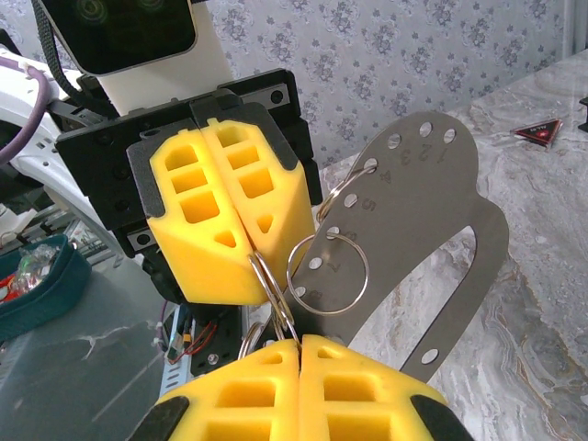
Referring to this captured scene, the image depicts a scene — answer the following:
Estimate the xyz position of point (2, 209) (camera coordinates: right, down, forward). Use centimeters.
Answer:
(-104.6, -4.2, 126.9)

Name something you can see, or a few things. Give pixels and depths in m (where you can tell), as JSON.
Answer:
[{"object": "keyring", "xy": [328, 273]}, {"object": "perforated steel plate", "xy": [413, 193], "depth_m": 0.103}]

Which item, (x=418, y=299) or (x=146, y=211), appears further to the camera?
(x=418, y=299)

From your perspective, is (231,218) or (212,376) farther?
(231,218)

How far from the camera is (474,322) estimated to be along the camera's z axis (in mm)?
359

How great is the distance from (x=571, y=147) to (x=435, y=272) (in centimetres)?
27.1

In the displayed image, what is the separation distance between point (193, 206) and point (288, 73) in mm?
86

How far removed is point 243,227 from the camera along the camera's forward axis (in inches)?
4.01

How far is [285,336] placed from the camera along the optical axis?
96mm

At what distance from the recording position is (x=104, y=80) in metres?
0.139

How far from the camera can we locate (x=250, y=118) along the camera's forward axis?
0.420 feet

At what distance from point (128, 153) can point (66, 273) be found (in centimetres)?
69.6

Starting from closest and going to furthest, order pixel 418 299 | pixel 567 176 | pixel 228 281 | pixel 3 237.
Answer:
pixel 228 281, pixel 418 299, pixel 567 176, pixel 3 237

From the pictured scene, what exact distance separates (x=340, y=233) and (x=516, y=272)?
36.4cm

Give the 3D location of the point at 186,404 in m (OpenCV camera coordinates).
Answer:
(-0.019, 0.032, 0.062)

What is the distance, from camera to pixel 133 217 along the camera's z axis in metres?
0.158

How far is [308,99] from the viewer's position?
68.8 cm

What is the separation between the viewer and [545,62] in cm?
71.5
